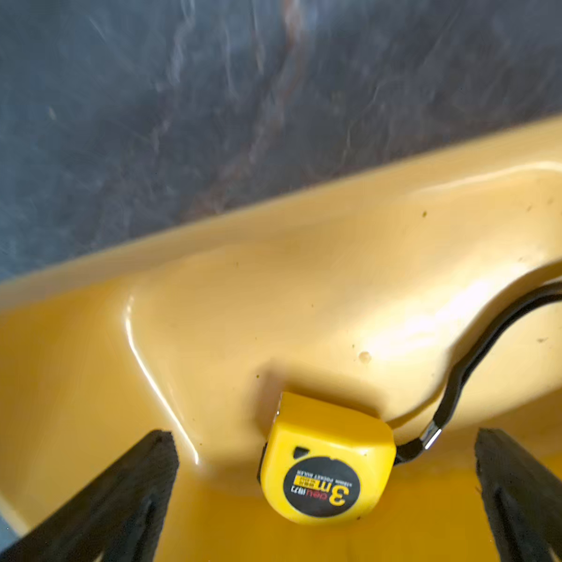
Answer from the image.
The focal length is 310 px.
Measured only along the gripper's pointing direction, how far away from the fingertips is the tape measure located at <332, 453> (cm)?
2.9
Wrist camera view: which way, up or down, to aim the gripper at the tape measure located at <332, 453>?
down
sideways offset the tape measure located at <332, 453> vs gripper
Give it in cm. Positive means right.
0.7
